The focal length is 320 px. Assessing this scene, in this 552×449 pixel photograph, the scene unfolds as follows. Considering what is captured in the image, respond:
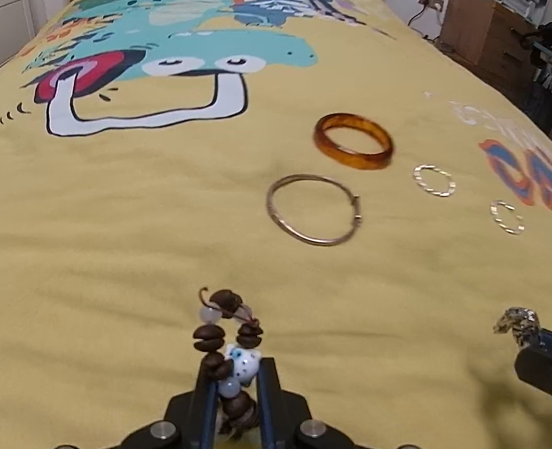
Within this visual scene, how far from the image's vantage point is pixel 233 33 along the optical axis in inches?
21.89

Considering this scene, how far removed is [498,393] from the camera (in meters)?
0.147

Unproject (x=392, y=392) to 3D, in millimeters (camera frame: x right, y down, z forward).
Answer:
(65, 85, 147)

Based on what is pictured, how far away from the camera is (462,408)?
0.141 metres

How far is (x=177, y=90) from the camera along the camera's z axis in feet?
1.104

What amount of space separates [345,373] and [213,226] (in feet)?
0.400

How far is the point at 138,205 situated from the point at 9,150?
0.227 m

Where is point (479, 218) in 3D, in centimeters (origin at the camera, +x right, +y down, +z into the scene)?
(18.4, -1.4, 25.0)

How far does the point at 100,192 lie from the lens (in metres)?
0.223

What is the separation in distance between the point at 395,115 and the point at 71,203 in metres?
0.342

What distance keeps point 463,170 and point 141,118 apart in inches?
13.05

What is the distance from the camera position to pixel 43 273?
17.0 centimetres

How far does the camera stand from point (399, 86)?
44.0 cm

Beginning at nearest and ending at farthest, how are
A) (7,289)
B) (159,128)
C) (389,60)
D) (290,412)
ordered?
(290,412), (7,289), (159,128), (389,60)

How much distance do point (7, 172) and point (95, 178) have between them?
127 mm

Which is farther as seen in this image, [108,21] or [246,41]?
[108,21]

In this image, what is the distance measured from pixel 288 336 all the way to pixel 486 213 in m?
0.225

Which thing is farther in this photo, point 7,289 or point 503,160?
point 503,160

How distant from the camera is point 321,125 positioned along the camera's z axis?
11.50 inches

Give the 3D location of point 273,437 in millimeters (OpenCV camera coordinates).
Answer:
(0, 51, 66)

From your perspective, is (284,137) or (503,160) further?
(503,160)

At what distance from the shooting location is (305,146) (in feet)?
0.913

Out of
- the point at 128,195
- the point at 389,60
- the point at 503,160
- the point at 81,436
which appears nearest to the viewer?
the point at 81,436
